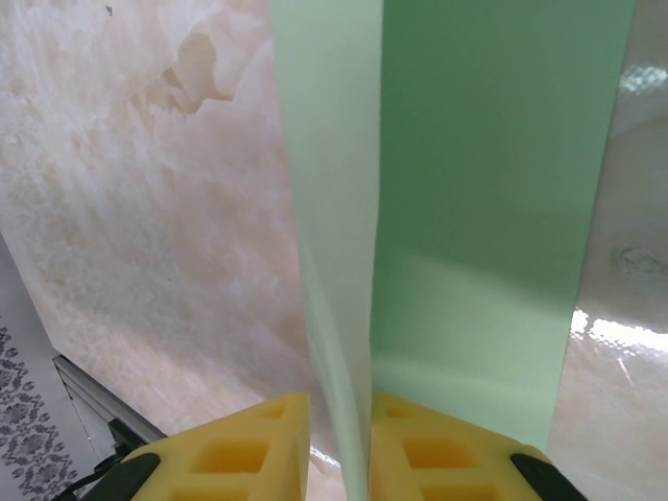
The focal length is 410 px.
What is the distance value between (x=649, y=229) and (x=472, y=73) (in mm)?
51

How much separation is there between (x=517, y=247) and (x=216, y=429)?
8.0cm

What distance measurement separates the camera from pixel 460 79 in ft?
0.32

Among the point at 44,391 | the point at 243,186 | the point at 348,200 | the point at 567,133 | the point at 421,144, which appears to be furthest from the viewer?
the point at 44,391

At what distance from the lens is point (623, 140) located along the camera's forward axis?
0.08m

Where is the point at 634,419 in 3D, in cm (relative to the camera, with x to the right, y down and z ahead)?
(7.4, 4.1, 10.1)

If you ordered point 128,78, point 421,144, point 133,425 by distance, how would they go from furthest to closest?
point 133,425 → point 128,78 → point 421,144

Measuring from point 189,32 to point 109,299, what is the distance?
0.25 metres

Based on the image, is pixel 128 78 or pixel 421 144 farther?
pixel 128 78

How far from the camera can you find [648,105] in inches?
3.07

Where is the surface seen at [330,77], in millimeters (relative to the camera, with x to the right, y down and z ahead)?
(-1, -52, 120)

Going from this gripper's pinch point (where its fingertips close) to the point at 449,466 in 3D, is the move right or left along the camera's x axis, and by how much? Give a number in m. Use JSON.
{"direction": "right", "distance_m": 0.019}

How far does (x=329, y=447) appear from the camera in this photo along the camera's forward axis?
199 millimetres

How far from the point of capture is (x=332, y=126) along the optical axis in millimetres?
125

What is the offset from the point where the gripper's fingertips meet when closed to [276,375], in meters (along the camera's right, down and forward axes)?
(-0.030, 0.025, 0.112)

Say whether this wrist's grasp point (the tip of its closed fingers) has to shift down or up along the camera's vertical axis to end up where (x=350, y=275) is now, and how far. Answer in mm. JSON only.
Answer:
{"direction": "up", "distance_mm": 28}

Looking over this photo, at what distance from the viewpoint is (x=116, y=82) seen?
0.665 feet

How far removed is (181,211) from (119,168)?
0.06 meters

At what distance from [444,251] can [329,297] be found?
0.05 m

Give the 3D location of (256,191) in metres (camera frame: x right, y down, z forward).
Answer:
(-0.031, -0.025, 0.163)

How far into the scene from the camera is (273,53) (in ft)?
0.43

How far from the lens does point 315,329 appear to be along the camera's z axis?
0.17 meters

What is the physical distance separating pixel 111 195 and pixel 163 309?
0.08 m

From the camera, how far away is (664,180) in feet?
0.26

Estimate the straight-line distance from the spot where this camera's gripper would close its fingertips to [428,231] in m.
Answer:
0.06

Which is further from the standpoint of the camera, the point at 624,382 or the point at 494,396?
the point at 494,396

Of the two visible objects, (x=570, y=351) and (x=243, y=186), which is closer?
(x=570, y=351)
